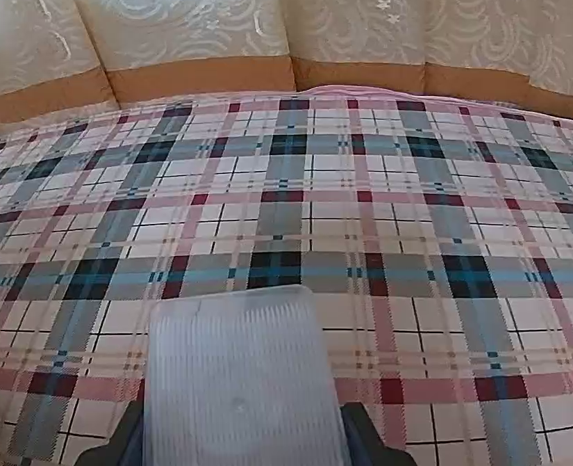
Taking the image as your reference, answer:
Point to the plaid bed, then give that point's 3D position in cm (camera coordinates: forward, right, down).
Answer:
[447, 240], at (18.7, 7.4, 0.1)

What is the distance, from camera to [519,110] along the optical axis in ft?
0.98

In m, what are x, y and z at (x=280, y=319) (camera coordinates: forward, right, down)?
(0.123, -0.002, 0.025)

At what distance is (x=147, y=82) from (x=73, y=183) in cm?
11.7

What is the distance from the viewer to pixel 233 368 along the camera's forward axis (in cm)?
11.1

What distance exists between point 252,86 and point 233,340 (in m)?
0.24

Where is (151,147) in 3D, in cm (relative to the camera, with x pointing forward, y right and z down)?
(26.4, -8.6, -5.8)

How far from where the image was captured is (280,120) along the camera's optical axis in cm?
27.9

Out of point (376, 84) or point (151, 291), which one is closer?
point (151, 291)

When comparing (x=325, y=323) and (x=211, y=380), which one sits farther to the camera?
(x=325, y=323)

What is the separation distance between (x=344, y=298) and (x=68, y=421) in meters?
0.11

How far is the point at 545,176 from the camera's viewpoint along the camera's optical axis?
0.23 m

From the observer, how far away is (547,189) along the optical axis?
0.724 ft

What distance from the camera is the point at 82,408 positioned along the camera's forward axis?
0.13 meters

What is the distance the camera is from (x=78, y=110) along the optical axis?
0.32m

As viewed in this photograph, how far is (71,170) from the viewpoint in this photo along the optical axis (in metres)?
0.25

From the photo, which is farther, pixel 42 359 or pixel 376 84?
pixel 376 84

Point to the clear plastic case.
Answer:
[246, 428]

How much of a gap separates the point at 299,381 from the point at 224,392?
0.066 ft
